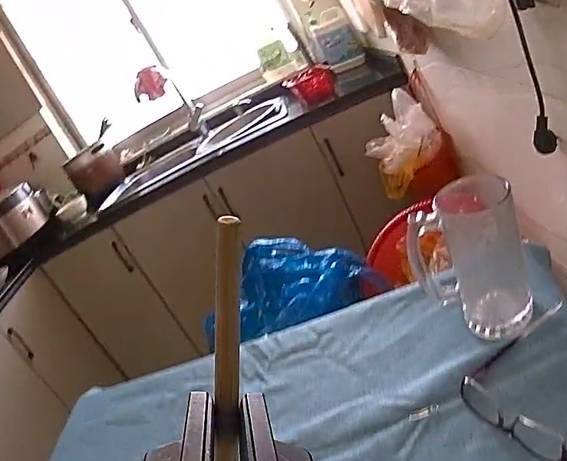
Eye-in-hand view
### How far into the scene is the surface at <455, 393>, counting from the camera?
~0.42 m

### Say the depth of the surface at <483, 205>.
~0.44 m

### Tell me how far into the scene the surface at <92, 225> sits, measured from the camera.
~1.53 m

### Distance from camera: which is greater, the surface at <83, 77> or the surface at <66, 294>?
The surface at <83, 77>

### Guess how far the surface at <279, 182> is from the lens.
~1.48 m

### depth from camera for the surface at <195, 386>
~0.60 m

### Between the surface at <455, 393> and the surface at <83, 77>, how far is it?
~2.02 m

